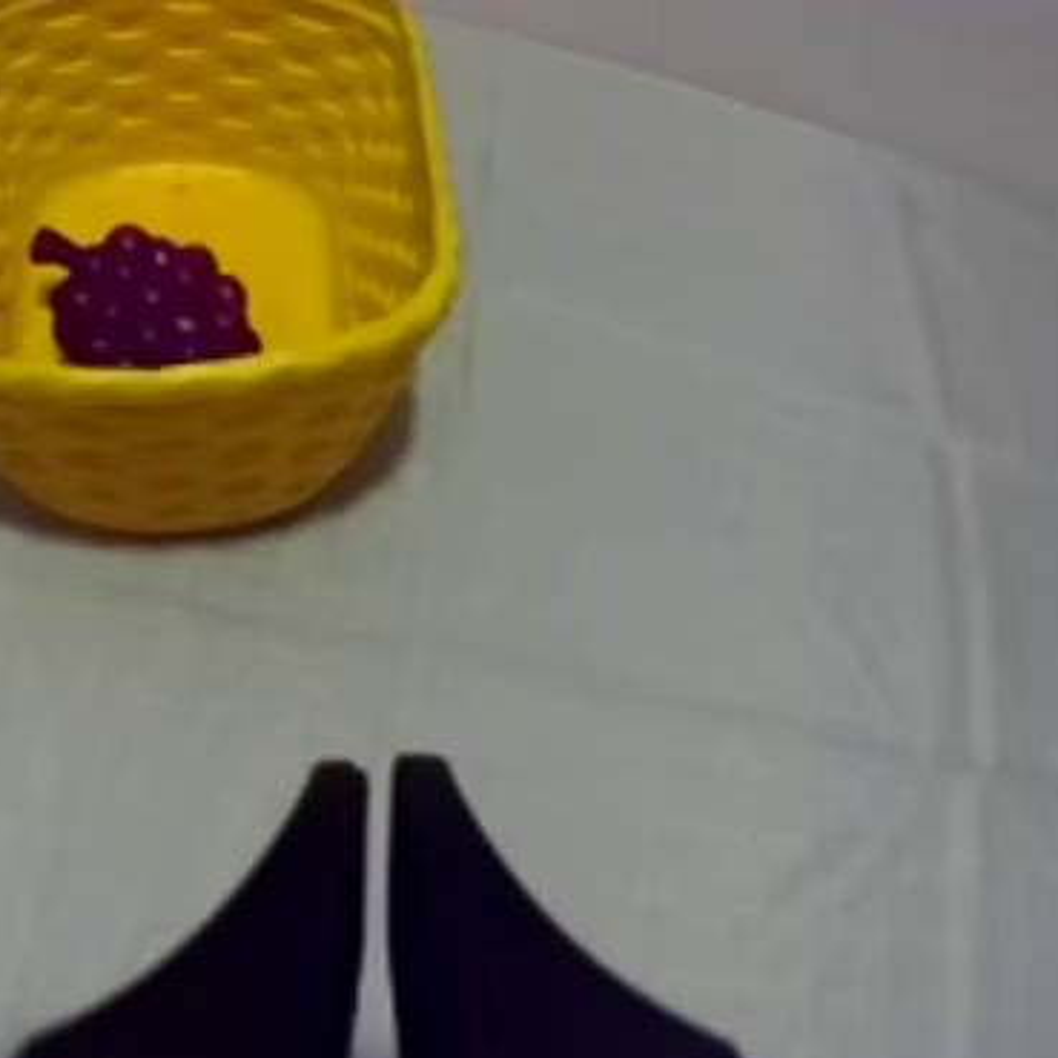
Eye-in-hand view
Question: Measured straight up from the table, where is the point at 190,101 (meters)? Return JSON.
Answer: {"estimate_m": 0.042}

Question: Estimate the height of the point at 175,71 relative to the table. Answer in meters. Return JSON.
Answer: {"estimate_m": 0.057}

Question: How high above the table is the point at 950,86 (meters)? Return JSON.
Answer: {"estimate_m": 0.055}

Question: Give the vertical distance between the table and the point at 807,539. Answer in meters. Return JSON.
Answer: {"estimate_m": 0.000}

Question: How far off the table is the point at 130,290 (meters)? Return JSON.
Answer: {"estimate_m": 0.033}

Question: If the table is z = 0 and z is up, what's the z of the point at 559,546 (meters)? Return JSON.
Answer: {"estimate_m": 0.000}

